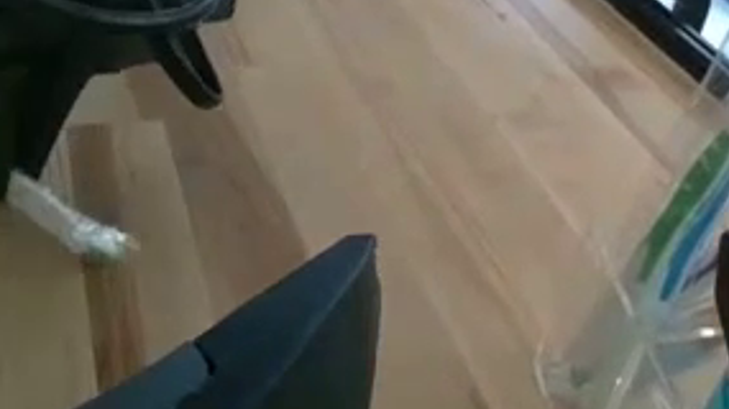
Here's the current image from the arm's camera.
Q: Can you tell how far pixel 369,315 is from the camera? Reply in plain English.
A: The z-distance from the camera to pixel 369,315 is 10.1 centimetres.
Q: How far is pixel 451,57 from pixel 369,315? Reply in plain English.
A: Pixel 451,57 and pixel 369,315 sit about 44.1 centimetres from each other.
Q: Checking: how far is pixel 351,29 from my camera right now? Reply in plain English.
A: Seen from the camera, pixel 351,29 lies at a depth of 53.2 centimetres.
